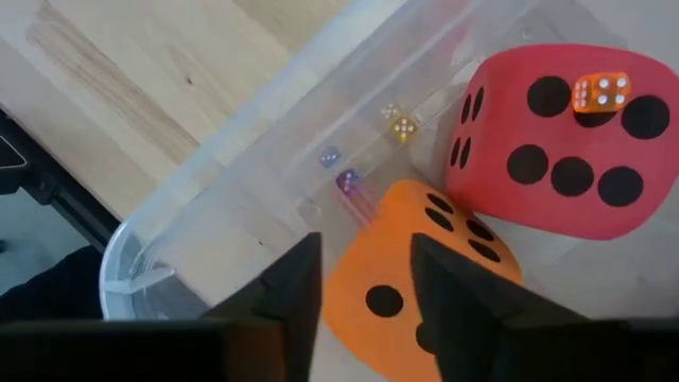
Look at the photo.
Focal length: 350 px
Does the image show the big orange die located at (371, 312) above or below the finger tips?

Below.

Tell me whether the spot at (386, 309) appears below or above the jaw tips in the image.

Below.

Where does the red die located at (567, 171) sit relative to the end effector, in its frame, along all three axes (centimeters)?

8.5 right, then 1.2 up, then 4.2 forward

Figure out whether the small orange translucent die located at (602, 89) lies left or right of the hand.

right

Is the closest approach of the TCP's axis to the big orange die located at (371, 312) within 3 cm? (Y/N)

N.

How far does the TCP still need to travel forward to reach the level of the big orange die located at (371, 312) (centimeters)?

3.5

